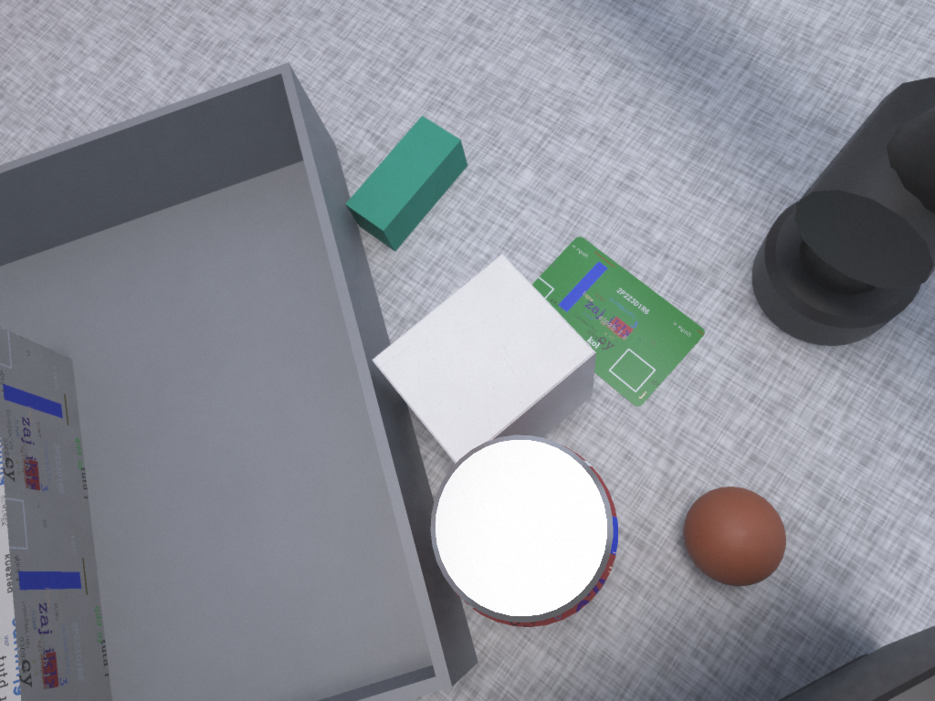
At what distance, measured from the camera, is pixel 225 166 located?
0.416m

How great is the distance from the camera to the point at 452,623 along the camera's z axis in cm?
30.7

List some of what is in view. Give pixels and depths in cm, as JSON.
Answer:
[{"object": "ball", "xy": [734, 536], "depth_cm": 29.9}, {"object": "block", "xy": [408, 183], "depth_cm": 38.9}]

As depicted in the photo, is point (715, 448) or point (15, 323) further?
point (15, 323)

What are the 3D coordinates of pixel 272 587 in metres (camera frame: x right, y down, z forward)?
(-0.098, 0.119, 0.360)

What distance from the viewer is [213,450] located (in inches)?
15.19

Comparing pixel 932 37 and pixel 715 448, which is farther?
pixel 932 37

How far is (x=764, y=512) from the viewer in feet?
0.997

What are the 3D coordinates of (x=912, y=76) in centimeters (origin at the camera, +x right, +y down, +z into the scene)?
(24.4, -15.0, 39.3)

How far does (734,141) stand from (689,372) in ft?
0.445

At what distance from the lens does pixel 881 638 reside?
317 mm

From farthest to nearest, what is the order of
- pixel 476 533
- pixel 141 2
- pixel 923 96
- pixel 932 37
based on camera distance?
pixel 141 2 > pixel 932 37 > pixel 923 96 > pixel 476 533

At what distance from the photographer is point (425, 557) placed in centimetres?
29.8

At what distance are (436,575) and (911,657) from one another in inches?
7.30

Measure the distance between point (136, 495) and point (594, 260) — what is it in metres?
0.276

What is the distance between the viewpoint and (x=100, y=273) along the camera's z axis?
0.429 m

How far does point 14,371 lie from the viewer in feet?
1.184

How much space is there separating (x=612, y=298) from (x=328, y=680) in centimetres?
23.7
